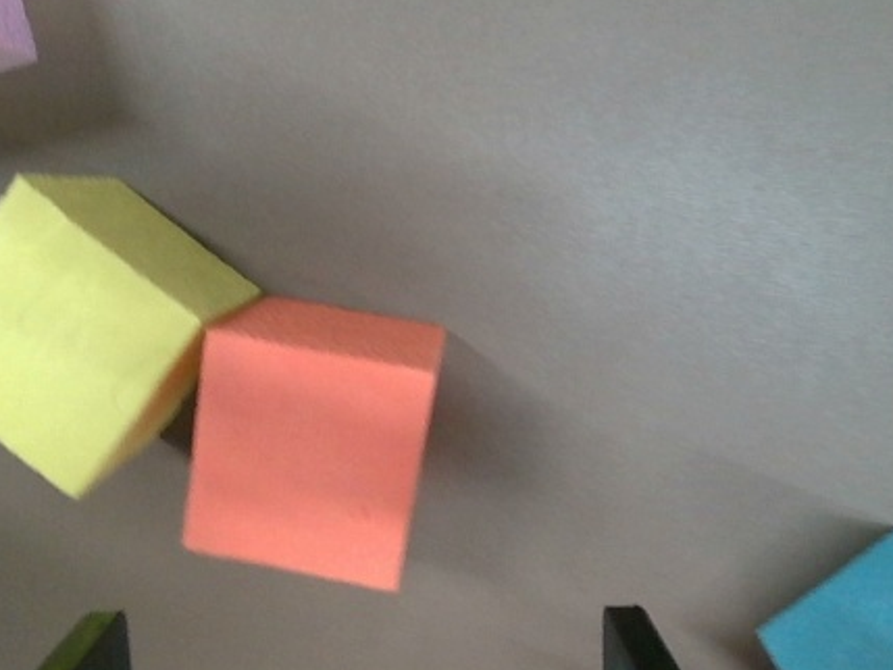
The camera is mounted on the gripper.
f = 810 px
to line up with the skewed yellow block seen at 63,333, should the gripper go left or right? Left
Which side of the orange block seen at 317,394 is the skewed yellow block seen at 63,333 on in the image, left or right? Left
